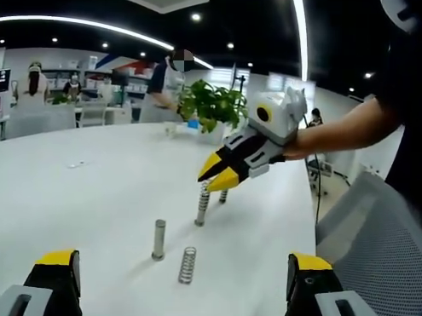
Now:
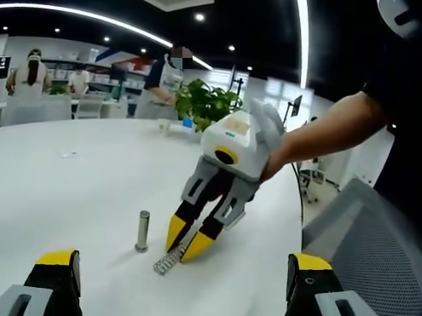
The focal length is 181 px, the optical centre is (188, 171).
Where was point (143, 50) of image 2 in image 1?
[142, 54]
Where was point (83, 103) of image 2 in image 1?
[86, 111]
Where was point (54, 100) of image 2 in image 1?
[58, 109]
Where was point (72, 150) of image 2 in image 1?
[79, 159]
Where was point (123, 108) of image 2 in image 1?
[127, 113]
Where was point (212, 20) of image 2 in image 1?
[209, 19]
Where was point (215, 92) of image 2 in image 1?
[218, 91]
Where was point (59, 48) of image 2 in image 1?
[58, 58]
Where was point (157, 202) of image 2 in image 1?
[170, 208]
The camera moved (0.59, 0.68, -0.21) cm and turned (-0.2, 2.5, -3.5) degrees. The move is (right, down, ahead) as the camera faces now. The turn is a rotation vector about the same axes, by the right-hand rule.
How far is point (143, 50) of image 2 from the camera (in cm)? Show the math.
Same point in image 1: (142, 54)
Lens distortion: too large to triangulate
Depth by eye ≈ 464.6 cm
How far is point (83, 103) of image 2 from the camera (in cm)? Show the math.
Same point in image 1: (86, 111)
Lens distortion: too large to triangulate
Depth by eye ≈ 237.8 cm
